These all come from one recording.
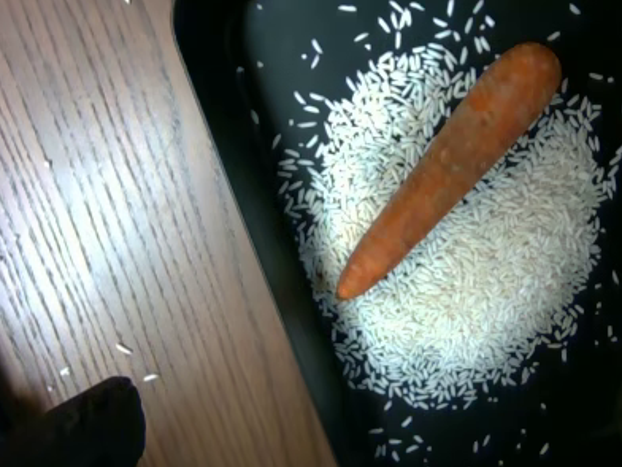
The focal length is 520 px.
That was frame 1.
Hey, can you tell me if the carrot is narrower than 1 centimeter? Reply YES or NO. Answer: NO.
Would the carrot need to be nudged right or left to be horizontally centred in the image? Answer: Left.
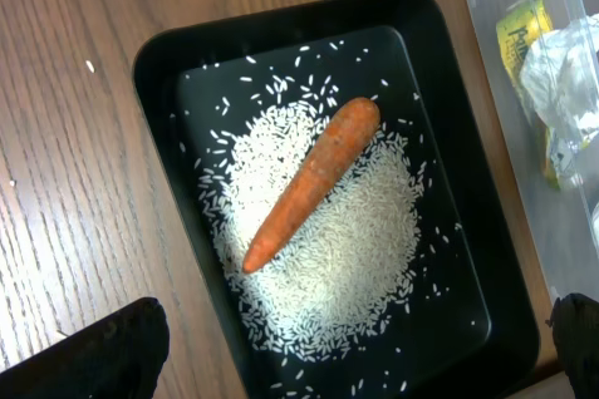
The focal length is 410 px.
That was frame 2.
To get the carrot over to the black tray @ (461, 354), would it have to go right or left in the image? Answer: Right.
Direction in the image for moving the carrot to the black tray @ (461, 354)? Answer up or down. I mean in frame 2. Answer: Down.
